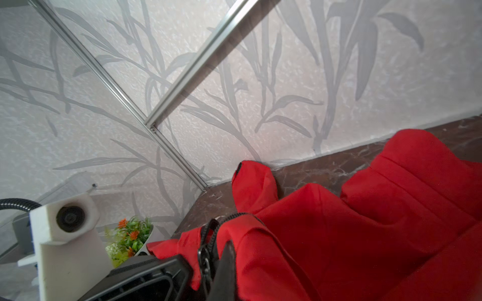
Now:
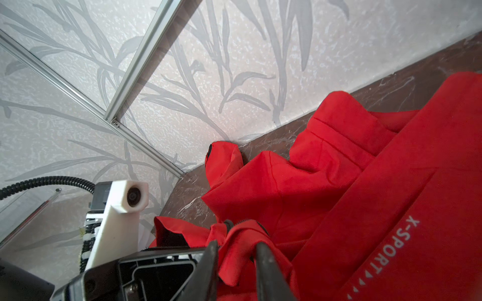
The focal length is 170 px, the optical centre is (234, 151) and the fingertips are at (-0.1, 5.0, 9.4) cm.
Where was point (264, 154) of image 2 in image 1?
[311, 188]
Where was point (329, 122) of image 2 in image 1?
[405, 165]
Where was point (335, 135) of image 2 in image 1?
[414, 182]
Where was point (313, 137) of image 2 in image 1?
[381, 179]
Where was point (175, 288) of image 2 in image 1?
out of view
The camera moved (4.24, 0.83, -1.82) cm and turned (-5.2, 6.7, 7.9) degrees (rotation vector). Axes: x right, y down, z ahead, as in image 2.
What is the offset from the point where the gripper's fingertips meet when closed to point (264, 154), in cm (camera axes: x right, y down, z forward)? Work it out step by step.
Same point in image 1: (311, 188)
Lens distortion: small
With the camera's turn undone = (311, 188) rotated by (5.2, -6.7, -7.9) degrees = (290, 162)
Shift in x = 290 - 264 = 26 px
Pixels from centre = 290 - 234 = 56 px
Depth = (focal length * move right - pixels from centre * move ahead) / shift = (170 * 4.24 - 56 * (-1.82)) / 26 = (720.8 - (-101.92)) / 26 = 822.72 / 26 = 31.6 cm
Right of the camera = (x - centre x) * depth / focal length = (264 - 234) * 31.6 / 170 = 5.6 cm
Down from the camera = (y - centre y) * depth / focal length = (154 - 151) * 31.6 / 170 = 0.6 cm
From the fingertips = (right, down, depth) - fingertips = (5.6, 0.6, 31.6) - (-0.1, 5.0, 9.4) = (5.7, -4.4, 22.2) cm
Between the fingers? no
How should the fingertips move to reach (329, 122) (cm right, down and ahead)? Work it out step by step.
Same point in image 1: (405, 165)
Lens distortion: small
With the camera's turn undone = (405, 165) rotated by (5.2, -6.7, -7.9) degrees = (369, 129)
Shift in x = 369 - 329 = 40 px
Pixels from centre = 369 - 234 = 135 px
Depth = (focal length * move right - pixels from centre * move ahead) / shift = (170 * 4.24 - 135 * (-1.82)) / 40 = (720.8 - (-245.7)) / 40 = 966.5 / 40 = 24.2 cm
Right of the camera: about 13.6 cm
Down from the camera: about -3.9 cm
From the fingertips = (right, down, depth) - fingertips = (13.6, -3.9, 24.2) - (-0.1, 5.0, 9.4) = (13.7, -8.9, 14.8) cm
Between the fingers? no
